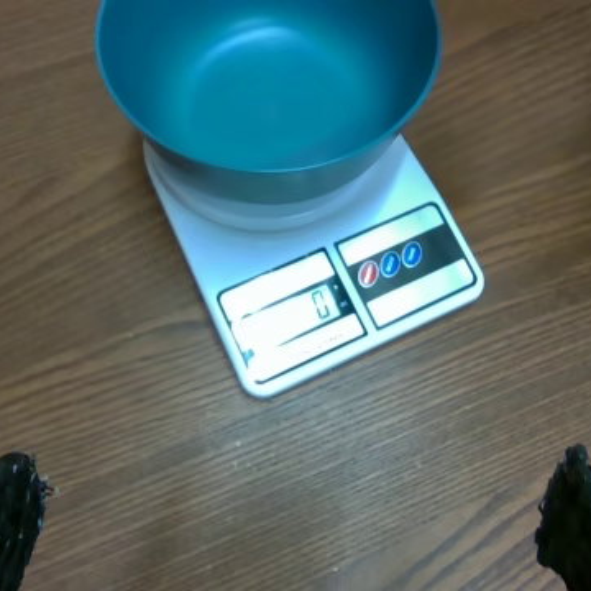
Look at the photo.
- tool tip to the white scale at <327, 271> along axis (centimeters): 21
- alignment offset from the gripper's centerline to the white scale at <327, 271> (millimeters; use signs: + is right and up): (15, -48)
